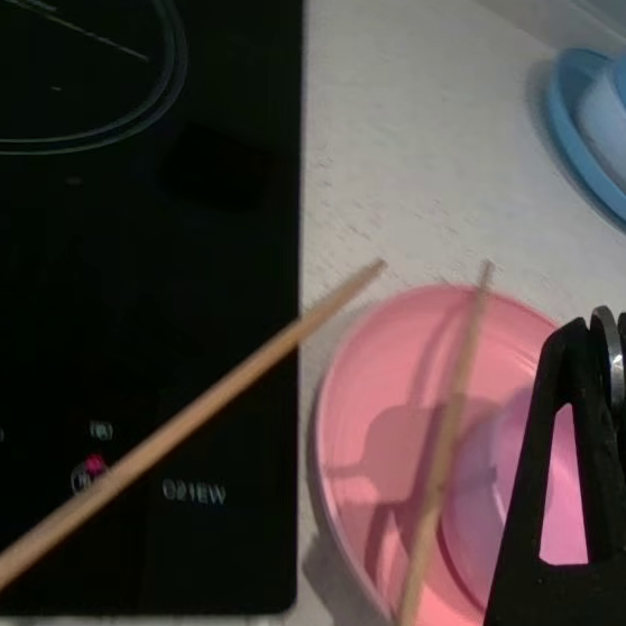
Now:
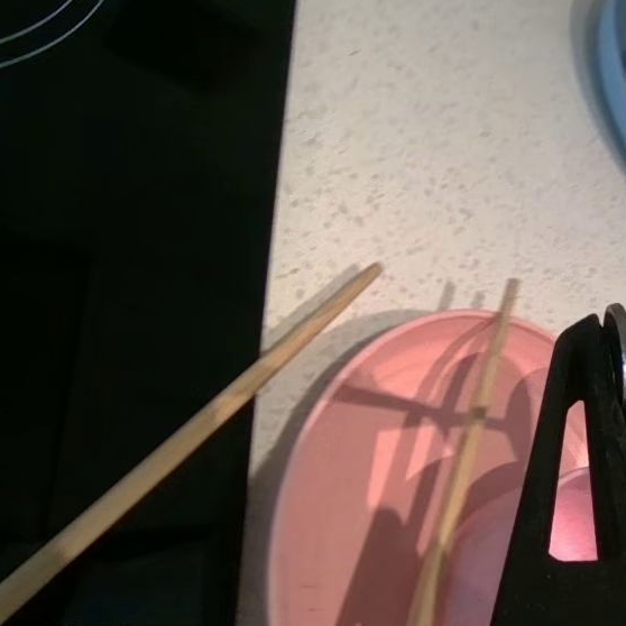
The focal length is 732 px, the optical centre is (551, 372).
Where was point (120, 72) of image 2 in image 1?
[190, 142]
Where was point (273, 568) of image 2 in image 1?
[319, 450]
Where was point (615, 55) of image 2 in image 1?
[563, 111]
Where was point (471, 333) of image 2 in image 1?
[461, 305]
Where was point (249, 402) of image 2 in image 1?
[293, 350]
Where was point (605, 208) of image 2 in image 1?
[571, 225]
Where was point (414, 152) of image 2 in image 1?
[405, 188]
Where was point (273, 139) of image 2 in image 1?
[297, 181]
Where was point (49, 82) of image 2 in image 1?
[146, 150]
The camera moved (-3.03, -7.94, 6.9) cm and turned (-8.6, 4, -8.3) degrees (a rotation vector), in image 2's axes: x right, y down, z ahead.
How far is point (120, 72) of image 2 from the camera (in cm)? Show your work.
In image 1: (190, 142)
Lens distortion: small
With the camera's turn undone = (190, 142) rotated by (8.6, -4, 8.3) degrees = (146, -58)
Shift in y = -58 − 72 = -130 px
Pixels from centre = -58 − 372 = -430 px
Depth = (focal length × move down − pixels from centre × move ahead) / shift = (732 × (-7.94) − (-430) × 6.9) / (-130) = (-5812.08 − (-2967)) / (-130) = -2845.08 / (-130) = 21.9 cm
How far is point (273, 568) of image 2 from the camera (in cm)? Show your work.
In image 1: (319, 450)
Lens distortion: small
With the camera's turn undone = (319, 450) rotated by (8.6, -4, 8.3) degrees = (261, 302)
Shift in y = 302 − 568 = -266 px
Pixels from centre = 302 − 372 = -70 px
Depth = (focal length × move down − pixels from centre × move ahead) / shift = (732 × (-7.94) − (-70) × 6.9) / (-266) = (-5812.08 − (-483)) / (-266) = -5329.08 / (-266) = 20.0 cm
